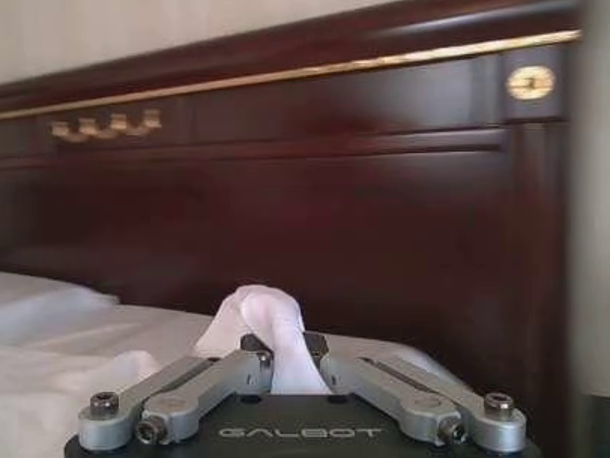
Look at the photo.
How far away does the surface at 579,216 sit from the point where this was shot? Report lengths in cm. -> 86.3 centimeters.
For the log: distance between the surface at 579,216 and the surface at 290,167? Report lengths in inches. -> 18.1 inches.
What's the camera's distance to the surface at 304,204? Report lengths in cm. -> 104.6 centimeters.
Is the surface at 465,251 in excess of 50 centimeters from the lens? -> Yes.
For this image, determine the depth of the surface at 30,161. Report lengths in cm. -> 146.6 centimeters.
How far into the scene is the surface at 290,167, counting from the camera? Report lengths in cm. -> 104.9 centimeters.
